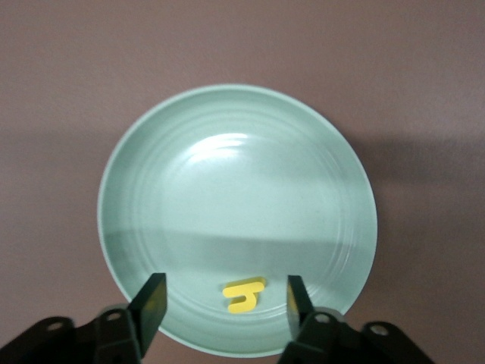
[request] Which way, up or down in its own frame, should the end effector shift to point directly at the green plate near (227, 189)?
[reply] up
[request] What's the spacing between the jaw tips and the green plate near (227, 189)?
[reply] 85 mm
